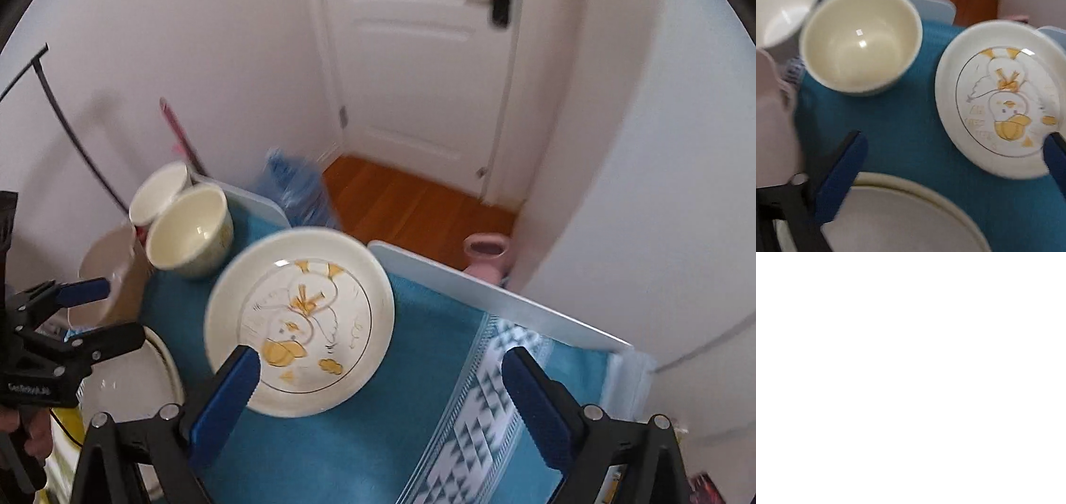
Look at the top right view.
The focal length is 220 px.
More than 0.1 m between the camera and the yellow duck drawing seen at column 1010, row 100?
yes

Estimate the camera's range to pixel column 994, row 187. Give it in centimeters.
20.8 cm

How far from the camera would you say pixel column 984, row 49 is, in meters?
0.233 m

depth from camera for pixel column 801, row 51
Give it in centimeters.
17.2 cm

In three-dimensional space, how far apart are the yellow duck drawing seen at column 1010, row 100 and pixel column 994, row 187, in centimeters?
9.6 cm

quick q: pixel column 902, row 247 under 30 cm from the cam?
yes

